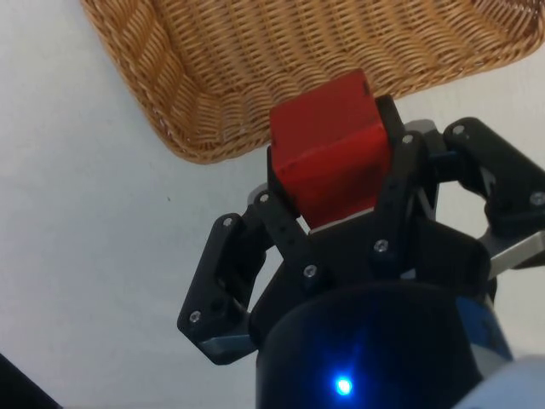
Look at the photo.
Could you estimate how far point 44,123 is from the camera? ~17.7in
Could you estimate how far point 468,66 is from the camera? ~14.9in
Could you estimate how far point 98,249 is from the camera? ~21.5in
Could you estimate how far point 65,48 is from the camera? ~16.2in
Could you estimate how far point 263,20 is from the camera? ~15.6in
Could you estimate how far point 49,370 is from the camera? ~26.3in
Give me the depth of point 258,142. ~15.8in
